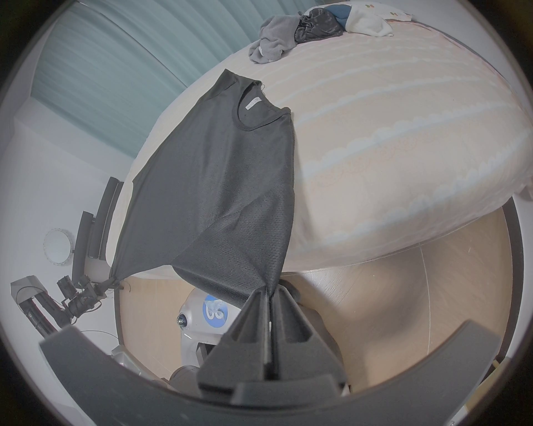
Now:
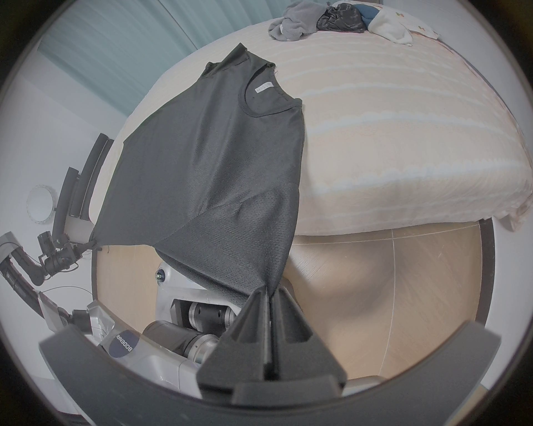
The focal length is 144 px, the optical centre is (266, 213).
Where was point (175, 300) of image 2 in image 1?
[199, 344]
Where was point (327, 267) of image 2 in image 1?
[355, 290]
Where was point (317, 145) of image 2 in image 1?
[329, 186]
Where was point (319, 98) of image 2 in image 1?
[319, 122]
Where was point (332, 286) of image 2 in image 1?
[363, 309]
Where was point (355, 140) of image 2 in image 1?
[374, 170]
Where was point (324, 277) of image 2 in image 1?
[354, 301]
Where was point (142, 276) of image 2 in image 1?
[165, 313]
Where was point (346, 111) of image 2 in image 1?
[355, 133]
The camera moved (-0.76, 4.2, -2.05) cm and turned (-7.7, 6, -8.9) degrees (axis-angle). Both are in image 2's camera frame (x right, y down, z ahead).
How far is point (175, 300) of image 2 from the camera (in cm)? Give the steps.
Same point in image 1: (199, 344)
Lens distortion: too large to triangulate
Depth ≈ 37.2 cm
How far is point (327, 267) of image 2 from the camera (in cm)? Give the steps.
Same point in image 1: (355, 290)
Lens distortion: too large to triangulate
Depth ≈ 47.4 cm
